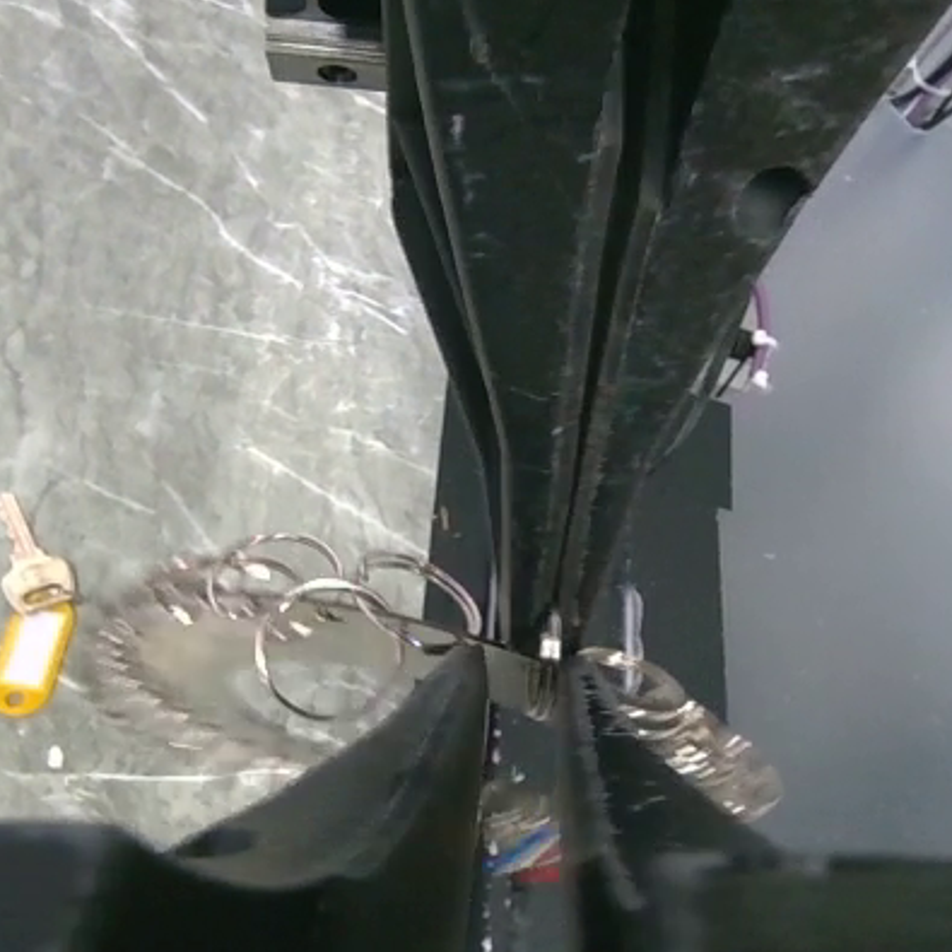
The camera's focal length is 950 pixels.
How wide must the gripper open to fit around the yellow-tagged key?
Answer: Approximately 2.3 centimetres
